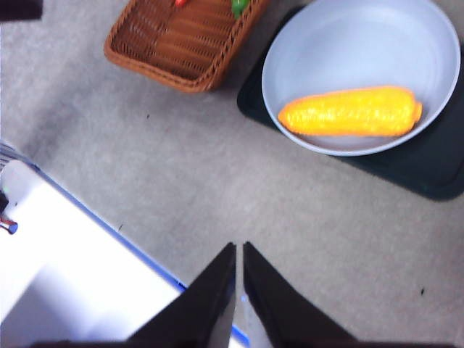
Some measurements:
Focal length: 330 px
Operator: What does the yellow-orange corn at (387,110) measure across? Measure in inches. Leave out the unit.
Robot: 1.7
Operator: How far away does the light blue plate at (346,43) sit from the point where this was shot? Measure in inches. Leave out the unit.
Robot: 15.2
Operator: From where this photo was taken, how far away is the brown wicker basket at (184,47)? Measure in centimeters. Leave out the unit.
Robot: 46.1
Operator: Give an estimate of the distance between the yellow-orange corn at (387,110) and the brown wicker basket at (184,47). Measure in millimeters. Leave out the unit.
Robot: 290
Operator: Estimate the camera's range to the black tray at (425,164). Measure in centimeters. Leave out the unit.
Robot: 32.0
